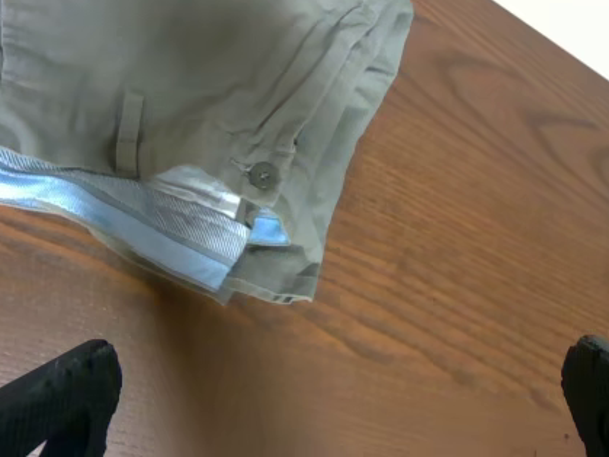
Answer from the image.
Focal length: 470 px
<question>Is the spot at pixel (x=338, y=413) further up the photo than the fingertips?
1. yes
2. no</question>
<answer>2</answer>
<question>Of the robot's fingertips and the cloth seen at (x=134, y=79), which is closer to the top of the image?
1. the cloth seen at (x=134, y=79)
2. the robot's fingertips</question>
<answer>1</answer>
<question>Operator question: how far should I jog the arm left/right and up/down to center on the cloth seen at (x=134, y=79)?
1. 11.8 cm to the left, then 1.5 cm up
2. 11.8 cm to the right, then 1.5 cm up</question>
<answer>1</answer>
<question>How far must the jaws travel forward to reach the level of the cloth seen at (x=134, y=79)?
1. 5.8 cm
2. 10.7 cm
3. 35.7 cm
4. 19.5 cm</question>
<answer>4</answer>
